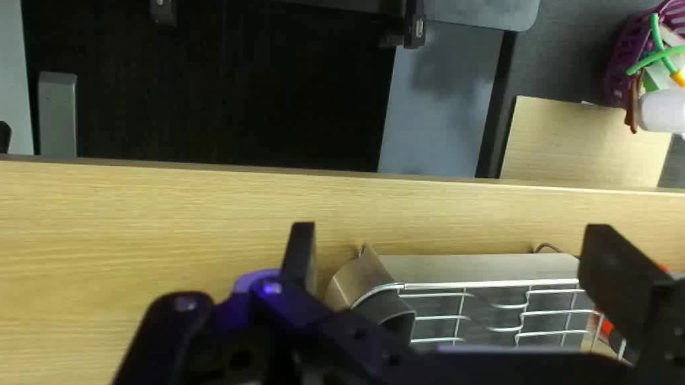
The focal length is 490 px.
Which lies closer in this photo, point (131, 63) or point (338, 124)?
point (131, 63)

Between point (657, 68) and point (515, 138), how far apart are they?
229 mm

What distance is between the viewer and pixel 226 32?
124.0cm

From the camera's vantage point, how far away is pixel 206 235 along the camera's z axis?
1.719ft

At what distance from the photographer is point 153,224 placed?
0.506 m

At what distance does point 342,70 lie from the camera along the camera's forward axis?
4.392 ft

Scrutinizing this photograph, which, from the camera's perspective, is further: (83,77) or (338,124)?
(338,124)

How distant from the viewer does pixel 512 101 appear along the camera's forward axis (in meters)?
0.804

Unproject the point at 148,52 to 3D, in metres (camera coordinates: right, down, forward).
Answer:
(-0.475, -0.346, 1.214)

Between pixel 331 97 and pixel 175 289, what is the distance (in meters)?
0.911

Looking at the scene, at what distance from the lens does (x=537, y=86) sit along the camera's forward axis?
79.8cm

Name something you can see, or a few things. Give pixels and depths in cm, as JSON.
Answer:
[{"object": "rack", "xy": [481, 268], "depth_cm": 51.5}]

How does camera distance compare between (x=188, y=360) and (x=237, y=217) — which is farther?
(x=237, y=217)

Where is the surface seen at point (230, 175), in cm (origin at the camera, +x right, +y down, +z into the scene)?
(-11.5, -1.8, 51.0)

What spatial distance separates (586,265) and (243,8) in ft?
4.022

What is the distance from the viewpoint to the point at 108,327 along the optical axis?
1.735ft

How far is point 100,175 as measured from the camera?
479mm

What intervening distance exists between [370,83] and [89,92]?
2.345 ft
